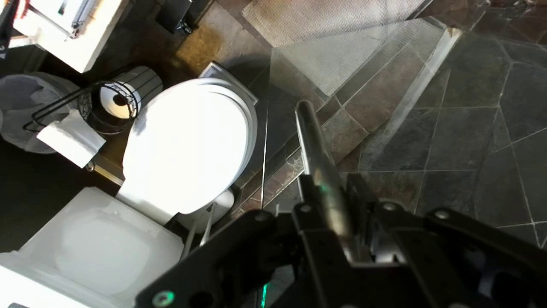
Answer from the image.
Let me know the depth of the spot at x=156, y=161. Reply in plain English.
Roughly 39.7 inches.
Let me know the depth of the spot at x=379, y=220. Reply in plain English.
Roughly 4.8 inches.
Let me know the depth of the spot at x=200, y=125. Reply in plain English.
Roughly 37.4 inches.
Let me know the depth of the spot at x=430, y=12. Reply in plain English.
Roughly 43.5 inches.
Let me know the depth of the spot at x=309, y=289. Reply in plain English.
Roughly 3.4 inches.
Let me know the depth of the spot at x=258, y=128. Reply in plain English.
Roughly 54.6 inches.
Estimate the distance from the camera to the spot at x=221, y=99. Reply in plain English.
Looks like 35.9 inches.
